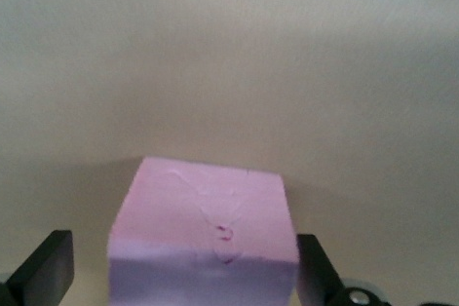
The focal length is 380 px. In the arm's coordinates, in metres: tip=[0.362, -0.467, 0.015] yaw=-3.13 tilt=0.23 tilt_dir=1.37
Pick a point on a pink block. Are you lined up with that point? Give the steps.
Pink block: pixel (204, 254)
Going straight down, the gripper lands at: (185, 253)
Offset right in the picture ≈ 0.011 m
Offset up in the picture ≈ 0.029 m
Picture right, in the arm's axes = (cos(yaw), sin(yaw)) = (cos(-3.13), sin(-3.13)) = (-1.000, -0.012)
Picture up, in the arm's axes = (-sin(yaw), cos(yaw)) = (0.012, -1.000)
Move = offset right · picture right + offset up · picture up = 0.011 · (-1.000, -0.012) + 0.029 · (0.012, -1.000) = (-0.011, -0.029) m
Goal = tip + move = (0.362, -0.467) + (-0.011, -0.029) = (0.351, -0.496) m
Distance to move = √((-0.011)² + (-0.029)²) = 0.031 m
Lined up (within 0.02 m)? 0.031 ≥ 0.02, so no
